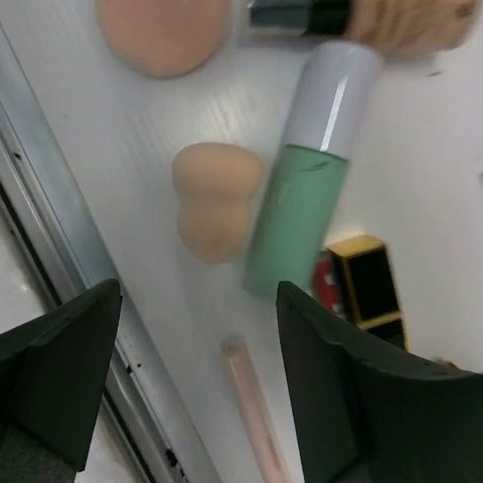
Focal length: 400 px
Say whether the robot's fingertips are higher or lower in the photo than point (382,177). lower
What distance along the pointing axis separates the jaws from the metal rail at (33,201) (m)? roughly 0.061m
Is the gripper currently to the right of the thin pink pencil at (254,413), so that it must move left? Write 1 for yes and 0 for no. 0
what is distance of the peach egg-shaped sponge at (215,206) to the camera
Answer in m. roughly 0.179m
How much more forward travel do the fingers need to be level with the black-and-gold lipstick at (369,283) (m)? roughly 0.024m
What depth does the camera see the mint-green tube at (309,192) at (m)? roughly 0.174m
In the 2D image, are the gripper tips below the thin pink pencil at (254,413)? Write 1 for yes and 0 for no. 0
